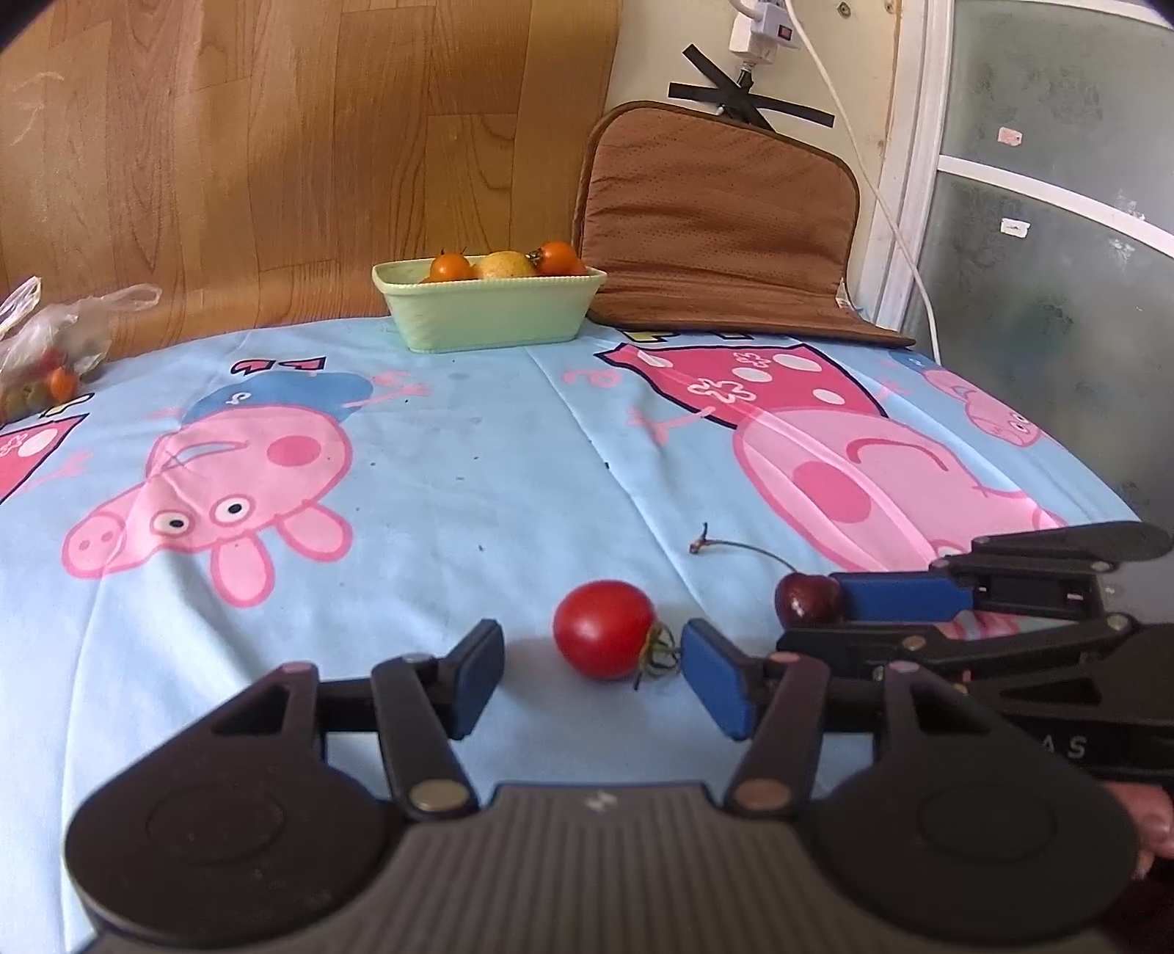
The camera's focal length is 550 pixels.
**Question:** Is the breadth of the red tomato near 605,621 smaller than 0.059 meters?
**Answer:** Yes.

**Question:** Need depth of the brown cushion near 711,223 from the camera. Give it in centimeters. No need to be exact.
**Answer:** Roughly 56 centimeters from the viewpoint.

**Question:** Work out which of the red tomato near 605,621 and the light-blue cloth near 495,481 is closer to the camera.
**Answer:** It looks like the red tomato is nearer.

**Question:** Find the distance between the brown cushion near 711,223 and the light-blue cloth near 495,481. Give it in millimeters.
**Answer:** 474 millimeters

